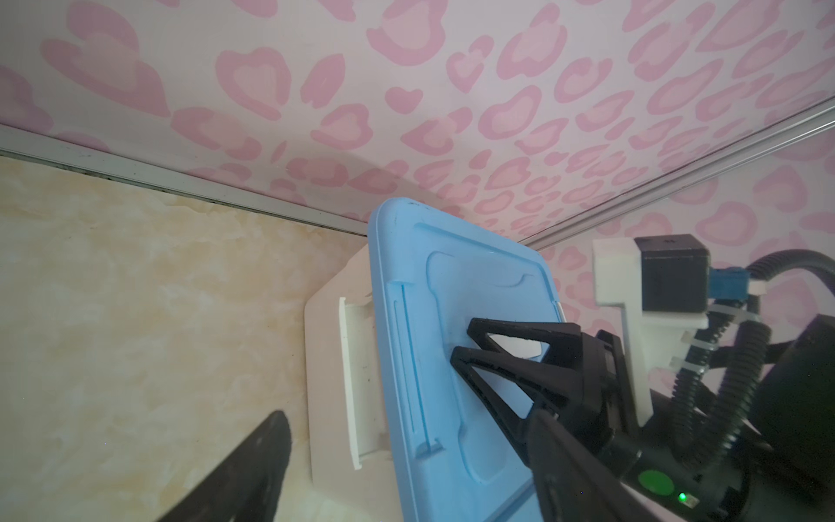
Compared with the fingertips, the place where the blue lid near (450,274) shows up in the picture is higher.
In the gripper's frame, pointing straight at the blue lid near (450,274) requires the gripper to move down.
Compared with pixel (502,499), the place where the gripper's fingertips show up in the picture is higher.
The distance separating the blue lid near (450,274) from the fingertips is 6.6 inches.
